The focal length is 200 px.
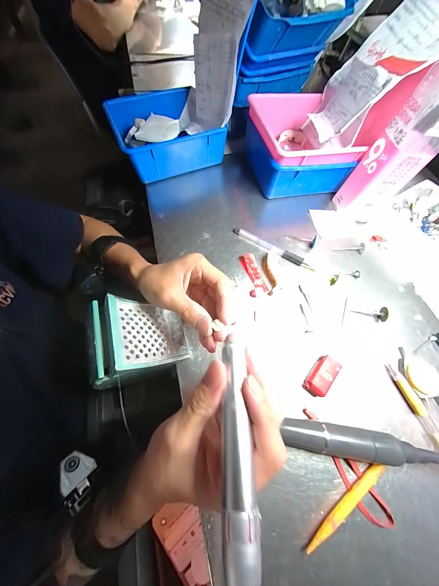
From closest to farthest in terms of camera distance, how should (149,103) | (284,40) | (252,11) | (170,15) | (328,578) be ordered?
(328,578) < (252,11) < (284,40) < (149,103) < (170,15)

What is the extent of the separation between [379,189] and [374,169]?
0.095ft

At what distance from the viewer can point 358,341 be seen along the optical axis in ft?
0.85

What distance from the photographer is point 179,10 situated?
2.265 ft

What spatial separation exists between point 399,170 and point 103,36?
882 mm

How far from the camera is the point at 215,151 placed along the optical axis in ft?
1.16

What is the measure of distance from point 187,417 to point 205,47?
46.8 cm

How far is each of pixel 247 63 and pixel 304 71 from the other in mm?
151

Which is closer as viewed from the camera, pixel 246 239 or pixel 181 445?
pixel 181 445

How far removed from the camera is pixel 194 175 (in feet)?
1.22

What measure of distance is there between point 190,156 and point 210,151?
3.5 cm

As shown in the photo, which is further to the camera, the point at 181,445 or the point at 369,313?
the point at 369,313

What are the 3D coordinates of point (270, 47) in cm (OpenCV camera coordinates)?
(7.6, -36.8, 30.0)

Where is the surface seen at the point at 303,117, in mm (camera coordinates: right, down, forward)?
(153, -318, 363)

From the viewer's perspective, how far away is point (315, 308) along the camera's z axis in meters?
0.27

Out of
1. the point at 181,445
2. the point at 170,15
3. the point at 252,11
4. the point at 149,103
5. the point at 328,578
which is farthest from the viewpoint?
the point at 170,15

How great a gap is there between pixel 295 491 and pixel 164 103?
0.60 metres

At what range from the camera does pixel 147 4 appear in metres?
0.70

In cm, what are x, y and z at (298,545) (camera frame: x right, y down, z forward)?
(7.0, 22.4, 17.7)

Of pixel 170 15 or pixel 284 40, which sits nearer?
pixel 284 40

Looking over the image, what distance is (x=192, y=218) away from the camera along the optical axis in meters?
0.33

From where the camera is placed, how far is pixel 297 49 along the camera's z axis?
0.33 m

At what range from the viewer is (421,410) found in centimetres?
22.2
